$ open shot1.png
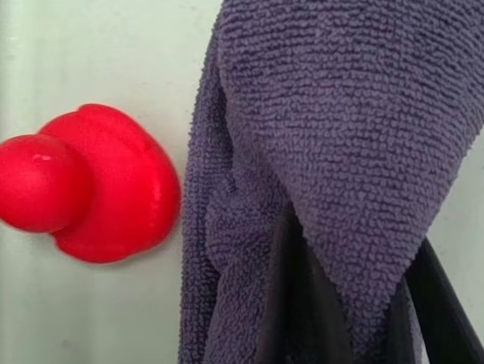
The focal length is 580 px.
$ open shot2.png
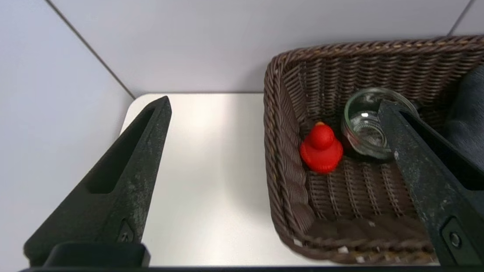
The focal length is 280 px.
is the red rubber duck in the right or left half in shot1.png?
Left.
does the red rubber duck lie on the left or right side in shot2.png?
Right.
